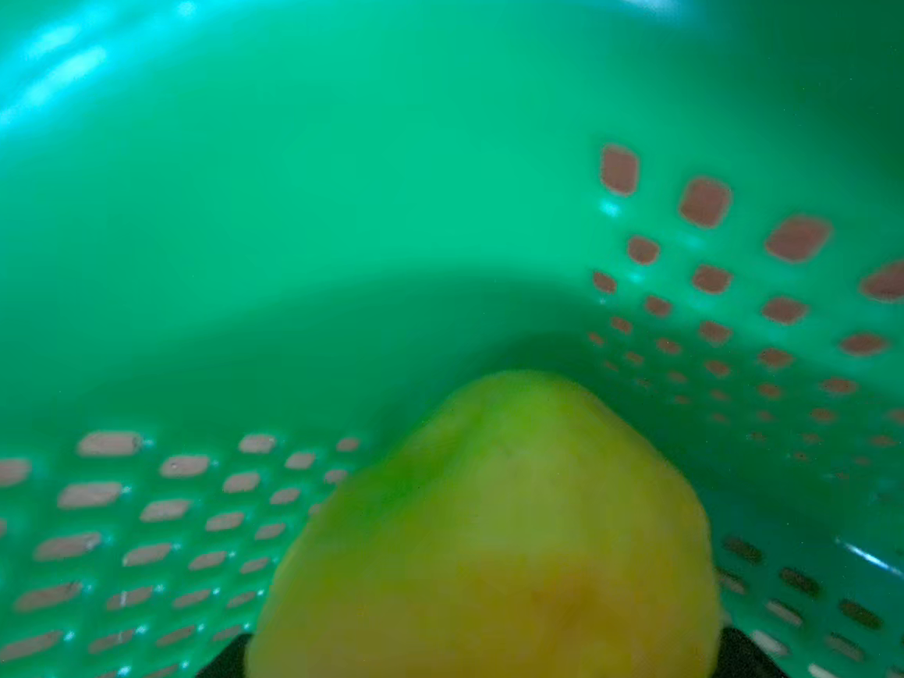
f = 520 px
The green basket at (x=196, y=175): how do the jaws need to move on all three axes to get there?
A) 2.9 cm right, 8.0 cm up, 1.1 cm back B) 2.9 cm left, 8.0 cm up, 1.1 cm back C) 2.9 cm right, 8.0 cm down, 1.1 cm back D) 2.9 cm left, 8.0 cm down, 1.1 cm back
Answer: B
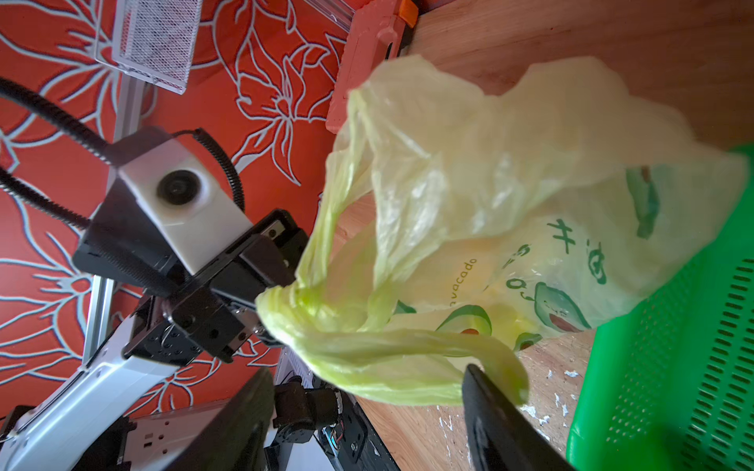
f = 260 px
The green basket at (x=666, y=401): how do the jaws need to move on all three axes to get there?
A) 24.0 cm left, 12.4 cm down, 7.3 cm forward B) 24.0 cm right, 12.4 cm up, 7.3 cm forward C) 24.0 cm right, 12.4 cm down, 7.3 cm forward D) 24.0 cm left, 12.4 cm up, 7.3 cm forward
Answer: C
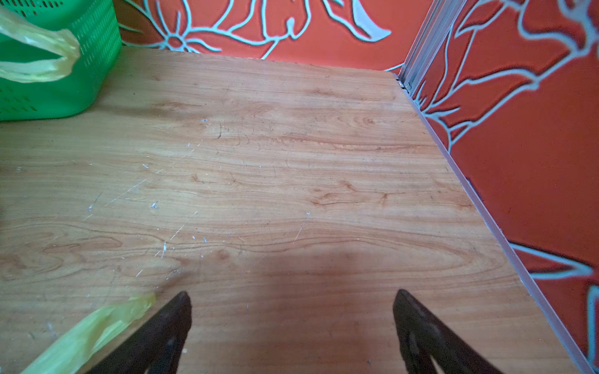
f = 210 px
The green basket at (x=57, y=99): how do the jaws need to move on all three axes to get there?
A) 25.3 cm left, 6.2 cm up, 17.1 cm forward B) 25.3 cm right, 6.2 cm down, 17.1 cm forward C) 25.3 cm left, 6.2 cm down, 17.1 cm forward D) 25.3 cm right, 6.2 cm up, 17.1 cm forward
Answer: A
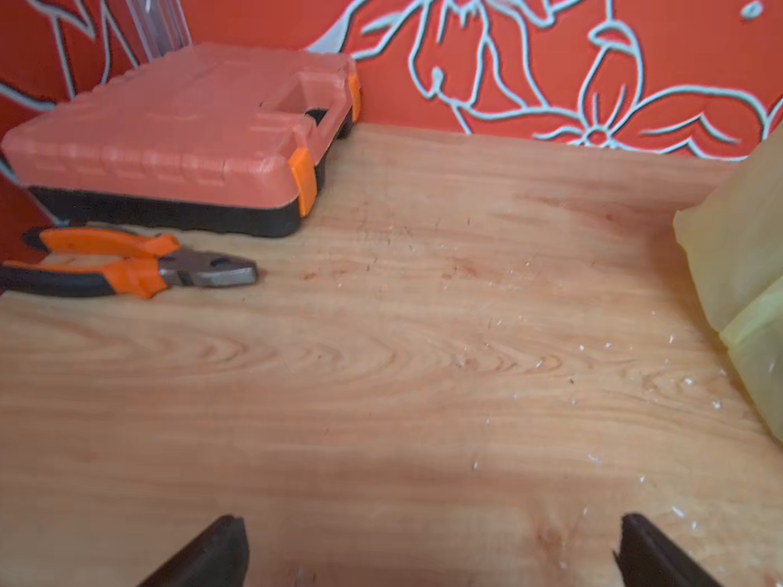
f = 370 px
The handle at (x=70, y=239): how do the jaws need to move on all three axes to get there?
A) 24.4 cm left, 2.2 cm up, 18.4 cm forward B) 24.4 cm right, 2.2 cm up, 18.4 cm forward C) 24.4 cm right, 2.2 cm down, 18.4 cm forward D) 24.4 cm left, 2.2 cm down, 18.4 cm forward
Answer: A
